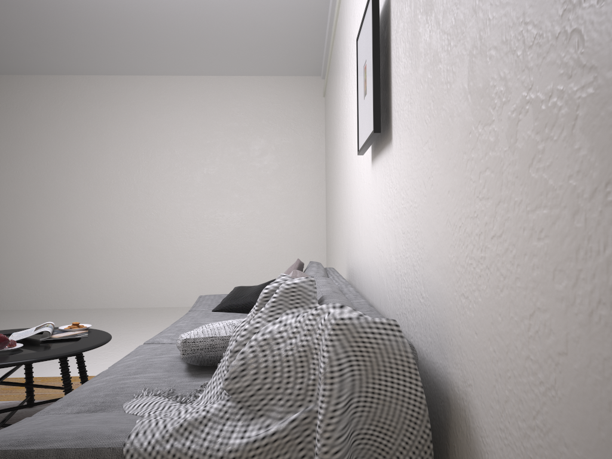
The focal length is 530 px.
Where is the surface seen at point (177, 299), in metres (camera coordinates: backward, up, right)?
(-7.33, -0.96, -2.07)

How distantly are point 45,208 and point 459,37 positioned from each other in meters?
7.38

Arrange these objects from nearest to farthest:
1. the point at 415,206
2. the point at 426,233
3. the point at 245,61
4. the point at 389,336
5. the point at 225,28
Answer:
1. the point at 389,336
2. the point at 426,233
3. the point at 415,206
4. the point at 225,28
5. the point at 245,61

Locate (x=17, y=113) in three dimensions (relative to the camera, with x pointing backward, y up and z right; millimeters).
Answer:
(-7253, 1592, -4249)

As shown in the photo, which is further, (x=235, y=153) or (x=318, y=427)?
(x=235, y=153)

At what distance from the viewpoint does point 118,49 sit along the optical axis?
6.31 m

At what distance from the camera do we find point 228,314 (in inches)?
133

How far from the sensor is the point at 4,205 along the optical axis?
723 centimetres

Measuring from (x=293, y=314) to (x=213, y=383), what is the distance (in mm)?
413

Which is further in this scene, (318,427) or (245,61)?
(245,61)

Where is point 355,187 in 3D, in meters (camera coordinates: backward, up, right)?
(-3.40, 0.27, 0.18)

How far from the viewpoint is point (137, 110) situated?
733 centimetres

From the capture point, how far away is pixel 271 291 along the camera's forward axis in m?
1.49

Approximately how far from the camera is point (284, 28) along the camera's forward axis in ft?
18.9

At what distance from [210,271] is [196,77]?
8.85ft

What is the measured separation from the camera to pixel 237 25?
566 centimetres

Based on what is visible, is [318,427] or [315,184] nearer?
[318,427]

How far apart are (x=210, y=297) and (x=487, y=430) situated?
3.24m

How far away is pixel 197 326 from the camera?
2967 mm

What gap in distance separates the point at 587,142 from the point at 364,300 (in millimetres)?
1426

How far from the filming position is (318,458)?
1.10m

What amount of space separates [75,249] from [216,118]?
8.67 ft

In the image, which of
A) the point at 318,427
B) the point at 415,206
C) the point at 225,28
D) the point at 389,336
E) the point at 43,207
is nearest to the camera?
the point at 318,427
